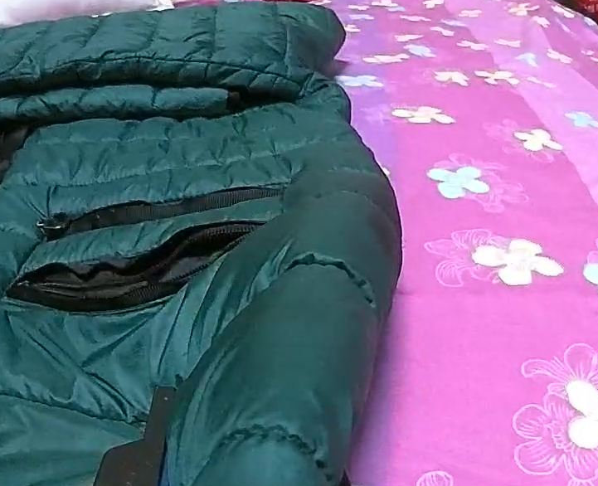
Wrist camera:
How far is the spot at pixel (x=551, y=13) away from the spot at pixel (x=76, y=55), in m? 0.705 m.
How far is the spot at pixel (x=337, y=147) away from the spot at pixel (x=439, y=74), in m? 0.264 m.
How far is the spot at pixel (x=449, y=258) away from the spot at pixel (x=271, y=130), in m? 0.122 m.
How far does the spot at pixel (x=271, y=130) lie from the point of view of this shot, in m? 0.285 m.
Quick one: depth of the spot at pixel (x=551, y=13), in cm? 68.1 cm.
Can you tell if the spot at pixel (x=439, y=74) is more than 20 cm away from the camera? Yes.
